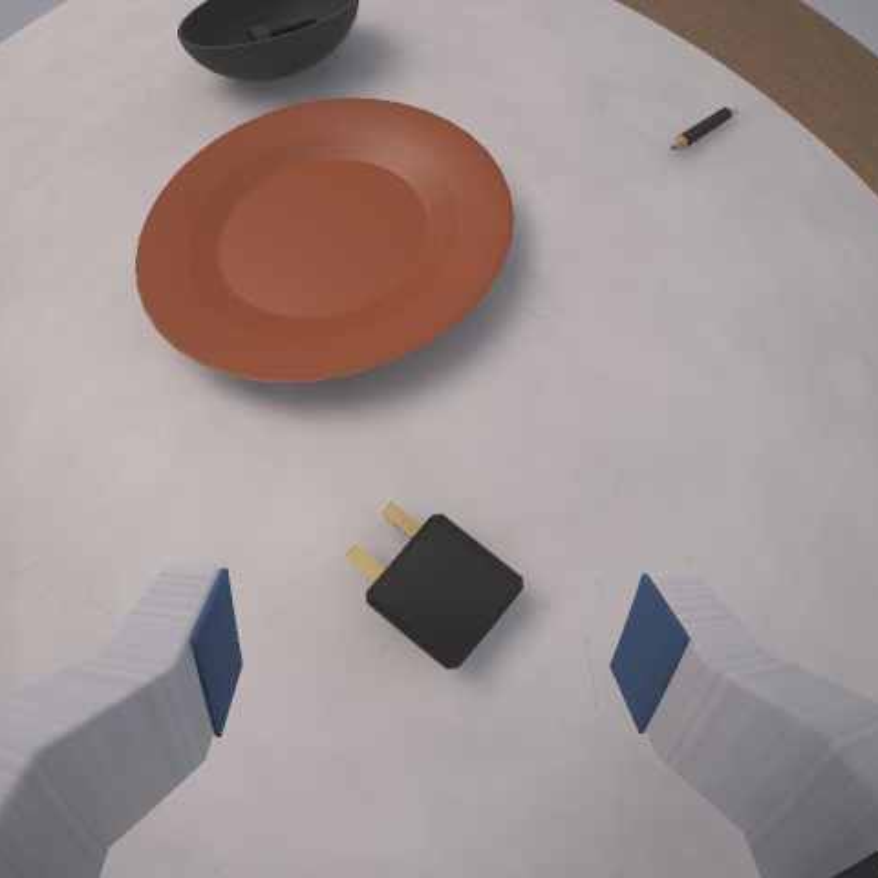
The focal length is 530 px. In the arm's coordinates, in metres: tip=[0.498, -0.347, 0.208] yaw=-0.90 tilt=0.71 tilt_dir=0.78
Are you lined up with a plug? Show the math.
Plug: pixel (439, 588)
Where the gripper would land if lowered vertically: (432, 621)
Offset right in the image ≈ 0.004 m
Offset up in the image ≈ 0.013 m
Image right, in the arm's axes = (cos(yaw), sin(yaw)) = (cos(-0.90), sin(-0.90)) = (0.622, -0.783)
Image up, in the arm's axes = (-sin(yaw), cos(yaw)) = (0.783, 0.622)
Move = offset right × image right + offset up × image up = 0.004 × (0.622, -0.783) + 0.013 × (0.783, 0.622) = (0.013, 0.005) m
New position = tip + move = (0.498, -0.347) + (0.013, 0.005) = (0.511, -0.342) m
Length of the move = √(0.013² + 0.005²) = 0.014 m
Lined up (within 0.02 m)? 0.014 < 0.02, so yes
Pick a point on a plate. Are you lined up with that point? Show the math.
Plate: pixel (322, 240)
Where the gripper would land if lowered vertically: (432, 621)
Offset right in the image ≈ -0.056 m
Offset up in the image ≈ 0.187 m
Image right, in the arm's axes = (cos(yaw), sin(yaw)) = (cos(-0.90), sin(-0.90)) = (0.622, -0.783)
Image up, in the arm's axes = (-sin(yaw), cos(yaw)) = (0.783, 0.622)
Move = offset right × image right + offset up × image up = -0.056 × (0.622, -0.783) + 0.187 × (0.783, 0.622) = (0.112, 0.160) m
New position = tip + move = (0.498, -0.347) + (0.112, 0.160) = (0.610, -0.187) m
Length of the move = √(0.112² + 0.160²) = 0.195 m
Lined up (within 0.02 m)? 0.195 ≥ 0.02, so no
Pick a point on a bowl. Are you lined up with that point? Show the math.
Bowl: pixel (267, 53)
Where the gripper would land if lowered vertically: (432, 621)
Offset right in the image ≈ -0.100 m
Offset up in the image ≈ 0.332 m
Image right, in the arm's axes = (cos(yaw), sin(yaw)) = (cos(-0.90), sin(-0.90)) = (0.622, -0.783)
Image up, in the arm's axes = (-sin(yaw), cos(yaw)) = (0.783, 0.622)
Move = offset right × image right + offset up × image up = -0.100 × (0.622, -0.783) + 0.332 × (0.783, 0.622) = (0.198, 0.285) m
New position = tip + move = (0.498, -0.347) + (0.198, 0.285) = (0.696, -0.062) m
Length of the move = √(0.198² + 0.285²) = 0.347 m
Lined up (within 0.02 m)? 0.347 ≥ 0.02, so no
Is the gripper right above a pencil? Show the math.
Pencil: pixel (705, 127)
Where the gripper would land if lowered vertically: (432, 621)
Offset right in the image ≈ 0.199 m
Offset up in the image ≈ 0.303 m
Image right, in the arm's axes = (cos(yaw), sin(yaw)) = (cos(-0.90), sin(-0.90)) = (0.622, -0.783)
Image up, in the arm's axes = (-sin(yaw), cos(yaw)) = (0.783, 0.622)
Move = offset right × image right + offset up × image up = 0.199 × (0.622, -0.783) + 0.303 × (0.783, 0.622) = (0.361, 0.033) m
New position = tip + move = (0.498, -0.347) + (0.361, 0.033) = (0.859, -0.314) m
Length of the move = √(0.361² + 0.033²) = 0.363 m
Lined up (within 0.02 m)? 0.363 ≥ 0.02, so no
